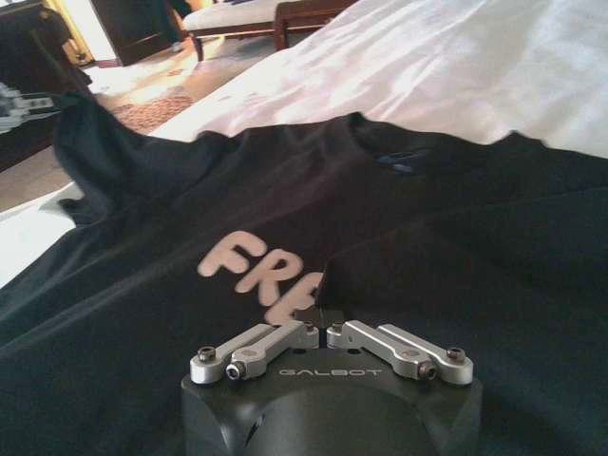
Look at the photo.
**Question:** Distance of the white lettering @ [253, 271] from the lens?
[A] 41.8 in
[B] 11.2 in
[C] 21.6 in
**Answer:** [B] 11.2 in

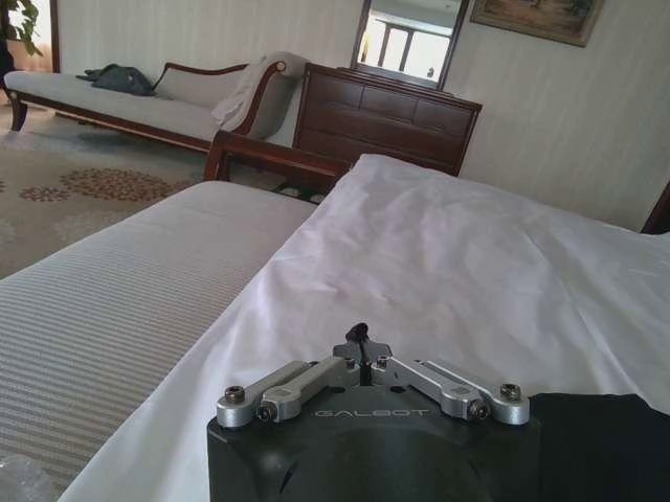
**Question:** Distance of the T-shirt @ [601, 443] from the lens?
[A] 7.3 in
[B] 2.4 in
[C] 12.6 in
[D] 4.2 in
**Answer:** [C] 12.6 in

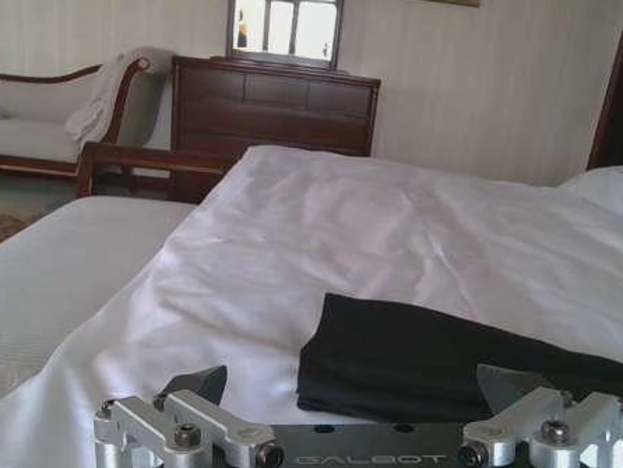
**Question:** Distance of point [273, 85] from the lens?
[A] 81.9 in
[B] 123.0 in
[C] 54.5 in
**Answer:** [B] 123.0 in

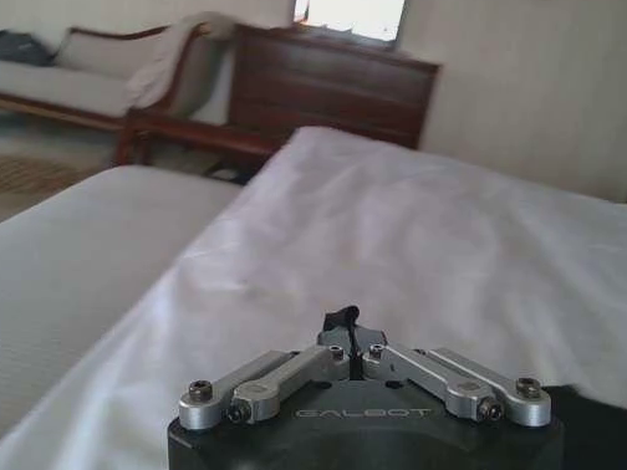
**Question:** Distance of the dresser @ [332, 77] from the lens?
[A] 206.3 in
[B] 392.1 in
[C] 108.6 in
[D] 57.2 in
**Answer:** [C] 108.6 in

